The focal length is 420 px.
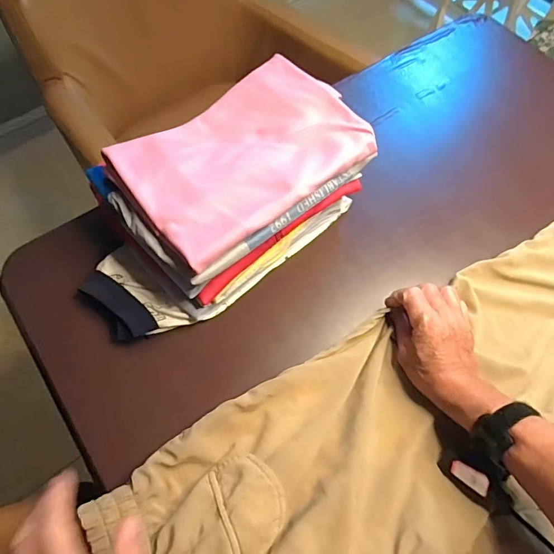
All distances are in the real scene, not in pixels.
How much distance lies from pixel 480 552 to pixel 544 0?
2.26 metres

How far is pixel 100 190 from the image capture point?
1.707ft

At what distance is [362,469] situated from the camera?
0.44m

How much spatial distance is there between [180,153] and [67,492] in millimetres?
371

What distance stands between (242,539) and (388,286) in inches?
13.12

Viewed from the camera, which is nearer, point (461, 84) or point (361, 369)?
point (361, 369)

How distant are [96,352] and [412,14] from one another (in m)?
2.46

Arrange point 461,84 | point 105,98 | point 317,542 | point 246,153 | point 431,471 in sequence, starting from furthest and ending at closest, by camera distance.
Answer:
point 105,98
point 461,84
point 246,153
point 431,471
point 317,542

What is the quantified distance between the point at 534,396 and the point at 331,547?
0.931 feet

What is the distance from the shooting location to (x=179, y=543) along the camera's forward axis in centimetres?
38.7

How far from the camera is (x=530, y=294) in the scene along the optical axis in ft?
1.81

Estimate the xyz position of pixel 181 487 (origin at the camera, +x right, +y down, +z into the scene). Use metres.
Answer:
(-0.099, 0.218, 0.436)

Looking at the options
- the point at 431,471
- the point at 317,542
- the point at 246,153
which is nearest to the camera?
the point at 317,542

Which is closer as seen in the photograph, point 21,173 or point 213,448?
point 213,448

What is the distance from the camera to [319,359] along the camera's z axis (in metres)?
0.49

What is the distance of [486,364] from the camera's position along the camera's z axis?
1.604 ft

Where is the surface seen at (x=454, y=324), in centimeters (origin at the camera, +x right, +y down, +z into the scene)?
(19.6, 5.3, 46.4)

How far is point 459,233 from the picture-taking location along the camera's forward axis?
62.5 centimetres

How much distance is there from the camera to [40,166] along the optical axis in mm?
1649

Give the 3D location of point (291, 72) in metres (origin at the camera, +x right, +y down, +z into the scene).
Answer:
(0.020, -0.275, 0.566)

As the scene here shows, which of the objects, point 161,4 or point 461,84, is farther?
point 161,4

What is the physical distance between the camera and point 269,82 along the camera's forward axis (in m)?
0.56

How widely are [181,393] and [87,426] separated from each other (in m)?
0.11
